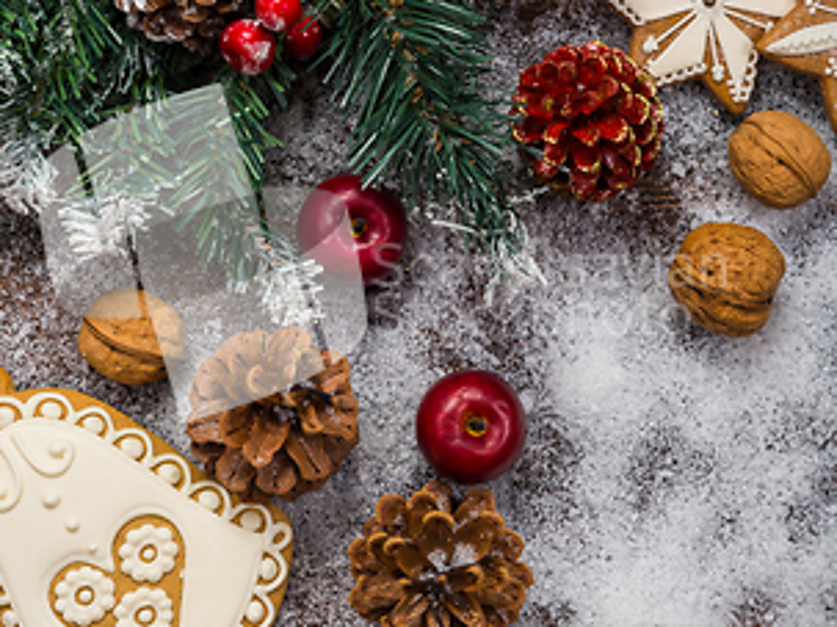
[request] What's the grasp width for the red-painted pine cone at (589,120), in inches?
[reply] Best guess: 2.0 inches.
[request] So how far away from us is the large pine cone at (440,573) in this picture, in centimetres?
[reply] Roughly 46.4 centimetres.
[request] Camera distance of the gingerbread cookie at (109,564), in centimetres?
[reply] 48.7 centimetres or so.
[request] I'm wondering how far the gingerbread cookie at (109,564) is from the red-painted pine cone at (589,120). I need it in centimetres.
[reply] ~22.1 centimetres
